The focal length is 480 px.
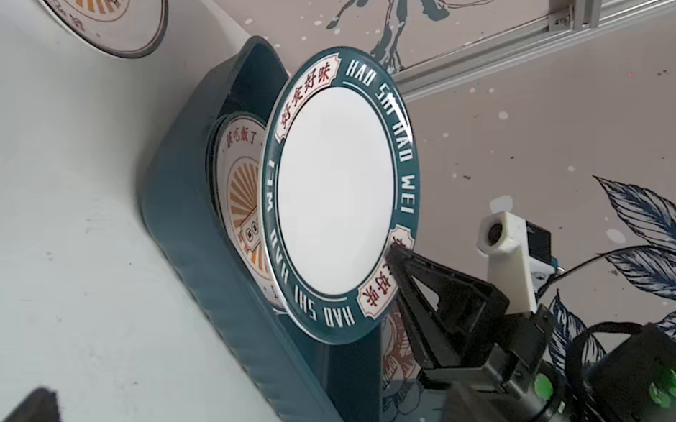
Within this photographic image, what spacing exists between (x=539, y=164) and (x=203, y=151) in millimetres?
585

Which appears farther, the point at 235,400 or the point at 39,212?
the point at 235,400

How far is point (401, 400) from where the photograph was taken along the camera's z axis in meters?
0.798

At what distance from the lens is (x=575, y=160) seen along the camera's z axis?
2.464ft

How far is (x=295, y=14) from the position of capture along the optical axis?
0.640 meters

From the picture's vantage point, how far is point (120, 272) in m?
0.322

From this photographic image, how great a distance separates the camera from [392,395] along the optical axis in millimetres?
805

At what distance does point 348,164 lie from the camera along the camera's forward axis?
1.159ft

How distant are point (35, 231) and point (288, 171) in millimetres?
153

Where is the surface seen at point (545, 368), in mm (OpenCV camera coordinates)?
(138, 97, 390)

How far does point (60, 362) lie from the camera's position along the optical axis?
265mm

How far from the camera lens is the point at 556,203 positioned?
2.462ft

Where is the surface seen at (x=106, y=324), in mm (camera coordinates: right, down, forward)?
(-149, 68, 302)

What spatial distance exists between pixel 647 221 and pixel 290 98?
60.1 centimetres

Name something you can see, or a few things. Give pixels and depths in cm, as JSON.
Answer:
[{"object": "green-lettered plate", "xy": [338, 203], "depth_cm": 34.7}, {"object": "teal plastic bin", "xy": [195, 248], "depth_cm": 34.1}]

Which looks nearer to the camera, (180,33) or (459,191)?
(180,33)

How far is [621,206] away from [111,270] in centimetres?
65.8

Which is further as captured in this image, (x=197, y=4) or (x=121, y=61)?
(x=197, y=4)
